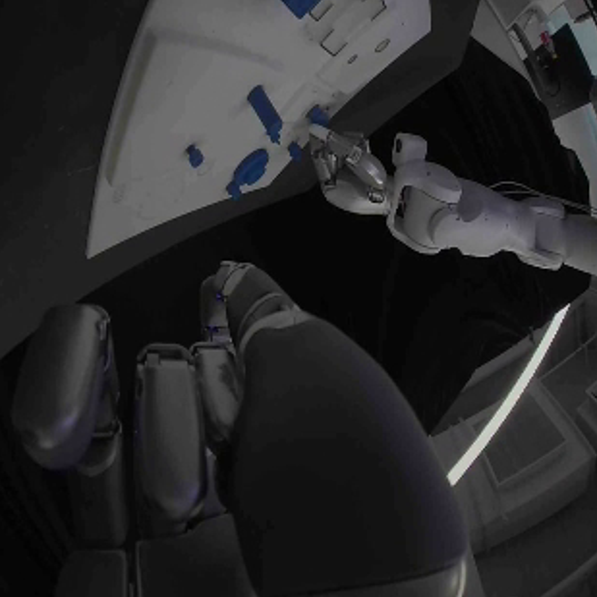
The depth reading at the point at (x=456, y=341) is 1.108 m.
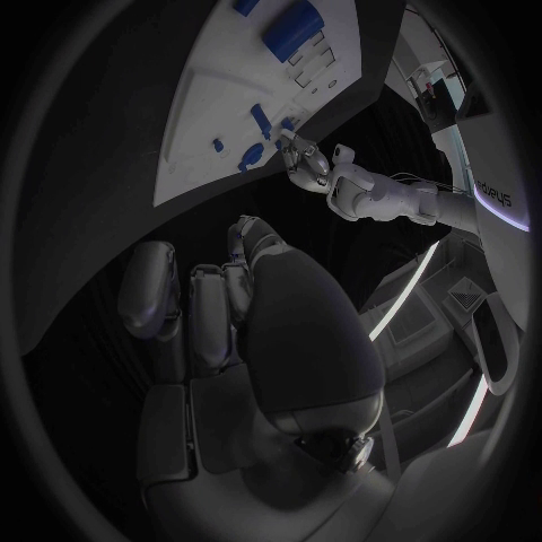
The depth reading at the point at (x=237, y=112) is 0.161 m.
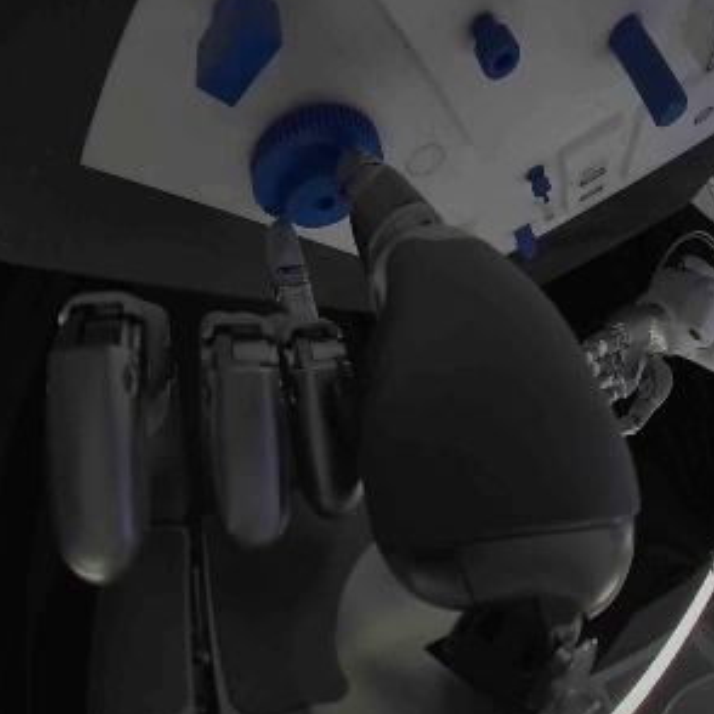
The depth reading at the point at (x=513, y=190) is 0.214 m.
